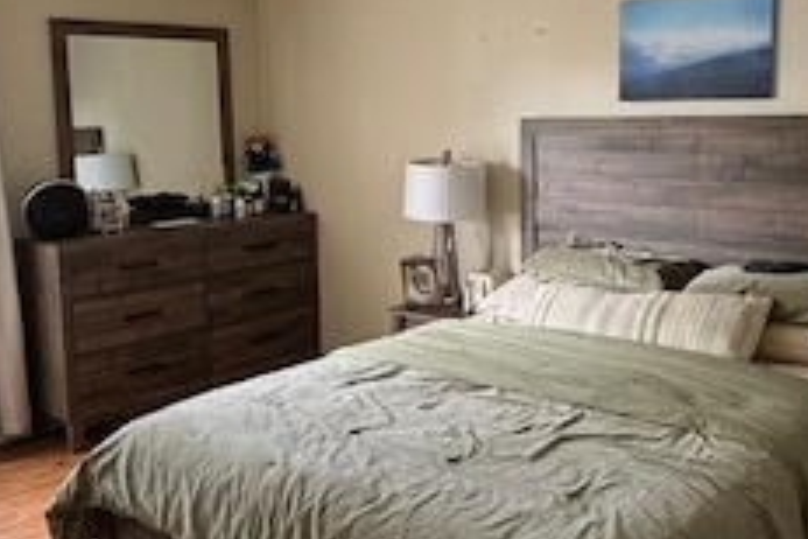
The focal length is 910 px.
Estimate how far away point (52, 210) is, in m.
4.074
